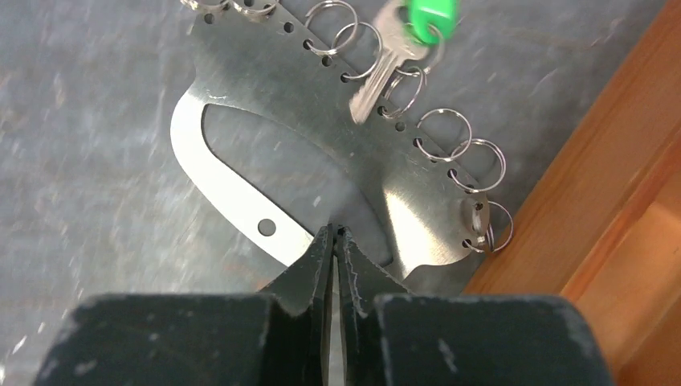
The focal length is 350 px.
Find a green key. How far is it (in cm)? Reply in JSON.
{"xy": [424, 18], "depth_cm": 13.8}
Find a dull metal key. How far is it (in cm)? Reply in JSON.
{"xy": [401, 50], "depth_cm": 14.6}
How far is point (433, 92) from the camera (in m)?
0.149
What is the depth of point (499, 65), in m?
0.148
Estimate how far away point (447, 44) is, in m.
0.147
